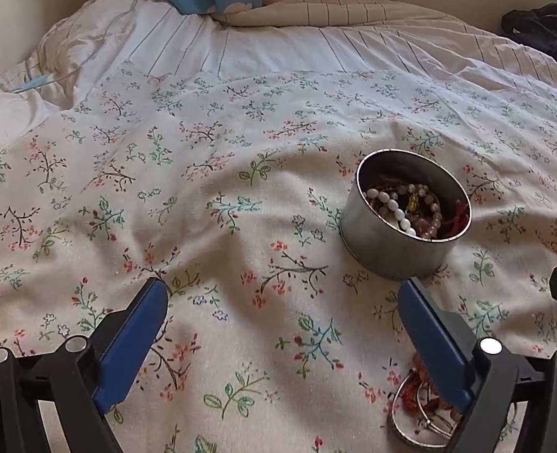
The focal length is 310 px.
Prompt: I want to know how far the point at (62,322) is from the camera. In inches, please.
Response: Maybe 7.0 in.

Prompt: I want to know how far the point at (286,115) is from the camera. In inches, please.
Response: Maybe 14.7 in.

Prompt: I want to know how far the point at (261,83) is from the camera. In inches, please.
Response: Maybe 18.1 in.

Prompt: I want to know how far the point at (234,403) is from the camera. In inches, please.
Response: Maybe 5.5 in.

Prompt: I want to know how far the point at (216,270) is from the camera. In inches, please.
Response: Maybe 8.7 in.

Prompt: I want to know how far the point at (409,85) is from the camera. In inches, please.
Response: Maybe 17.2 in.

